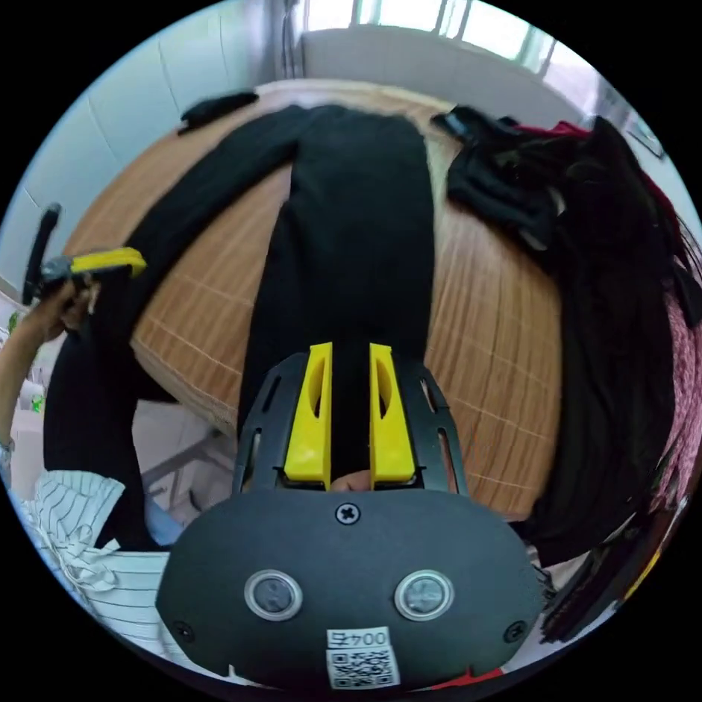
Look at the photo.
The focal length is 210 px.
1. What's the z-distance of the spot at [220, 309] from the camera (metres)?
Roughly 0.218 metres from the viewpoint.
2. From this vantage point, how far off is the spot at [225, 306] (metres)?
0.220 metres or so.
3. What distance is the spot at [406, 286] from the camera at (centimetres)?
About 23.6 centimetres.
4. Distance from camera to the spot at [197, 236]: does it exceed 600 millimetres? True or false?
false
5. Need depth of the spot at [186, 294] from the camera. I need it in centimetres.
Close to 22.1 centimetres.
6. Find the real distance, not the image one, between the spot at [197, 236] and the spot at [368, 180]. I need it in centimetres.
Approximately 28.8 centimetres.
